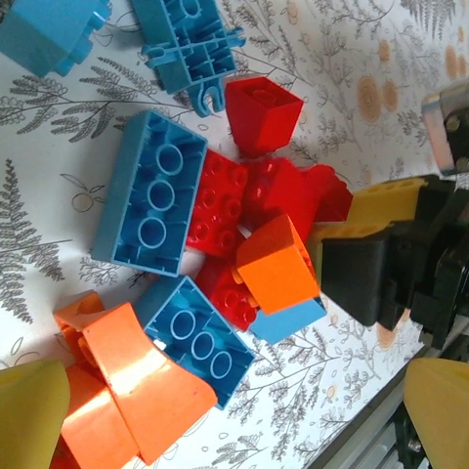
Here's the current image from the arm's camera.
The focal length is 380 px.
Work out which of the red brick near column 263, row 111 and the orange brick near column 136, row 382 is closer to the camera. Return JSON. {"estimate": "orange brick"}
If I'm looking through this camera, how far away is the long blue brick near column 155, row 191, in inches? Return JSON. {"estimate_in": 6.3}
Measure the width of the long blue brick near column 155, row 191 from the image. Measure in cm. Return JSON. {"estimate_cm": 3.6}
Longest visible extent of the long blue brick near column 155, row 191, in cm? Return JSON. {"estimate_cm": 6.3}
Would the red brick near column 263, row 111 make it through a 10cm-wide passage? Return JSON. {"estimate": true}
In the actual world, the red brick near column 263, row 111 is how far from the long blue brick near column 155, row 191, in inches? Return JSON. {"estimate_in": 2.8}
